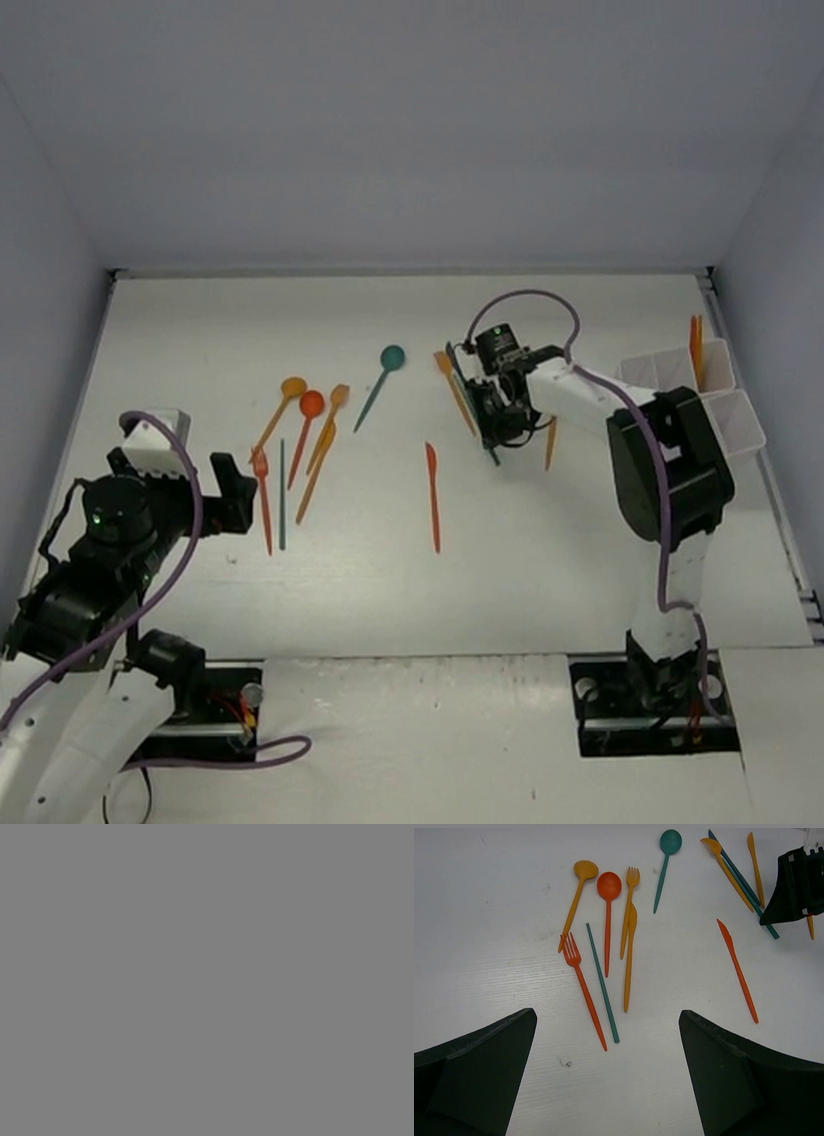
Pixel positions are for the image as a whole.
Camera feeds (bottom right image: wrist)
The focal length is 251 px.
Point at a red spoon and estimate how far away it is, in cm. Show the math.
Position in the image: (609, 885)
Edges: (608, 871), (608, 963)
Size in pixels = 963 − 871 = 92 px
Real size ≈ 15.0 cm
Depth = focal length × real size ÷ size in pixels = 251 × 15.0 ÷ 92 = 40.9 cm
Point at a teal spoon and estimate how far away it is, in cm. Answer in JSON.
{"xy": [670, 841], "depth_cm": 44.8}
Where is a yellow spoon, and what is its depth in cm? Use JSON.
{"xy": [586, 871], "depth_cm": 40.5}
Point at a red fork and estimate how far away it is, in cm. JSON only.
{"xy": [572, 950], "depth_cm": 37.1}
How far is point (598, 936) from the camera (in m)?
0.39
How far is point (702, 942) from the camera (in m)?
0.42
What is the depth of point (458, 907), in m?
0.36
